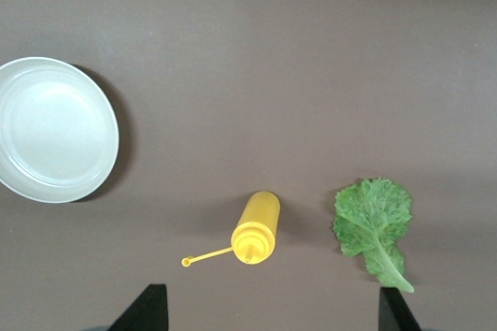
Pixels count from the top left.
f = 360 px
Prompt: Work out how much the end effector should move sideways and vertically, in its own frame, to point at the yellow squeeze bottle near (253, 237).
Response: 0.035 metres to the left, 0.041 metres down

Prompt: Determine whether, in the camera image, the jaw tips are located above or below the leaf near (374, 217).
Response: Below

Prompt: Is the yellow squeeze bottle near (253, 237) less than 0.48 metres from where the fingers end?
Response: Yep

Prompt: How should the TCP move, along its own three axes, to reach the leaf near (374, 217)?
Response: 0.117 metres to the right, 0.055 metres down, 0.335 metres forward

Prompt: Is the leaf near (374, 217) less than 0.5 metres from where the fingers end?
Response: Yep

